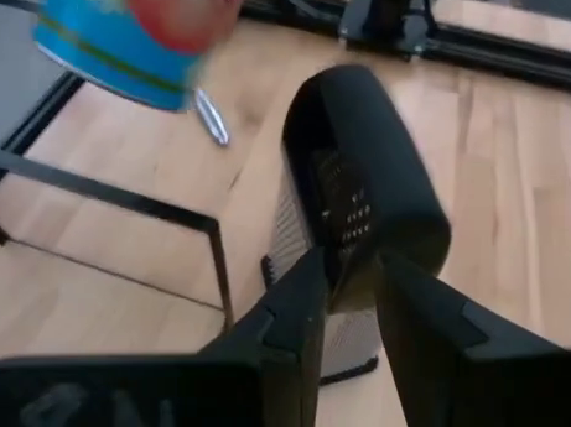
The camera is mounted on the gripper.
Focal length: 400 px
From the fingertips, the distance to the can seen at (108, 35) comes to 133 mm.
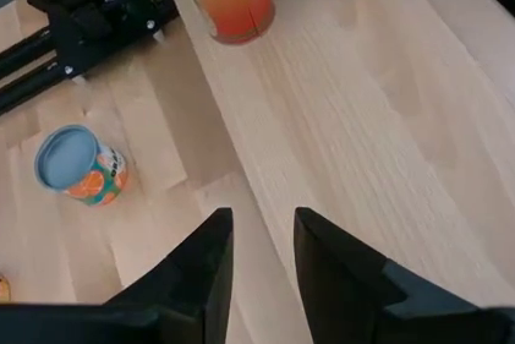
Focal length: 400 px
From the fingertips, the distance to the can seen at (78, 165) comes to 282 mm.
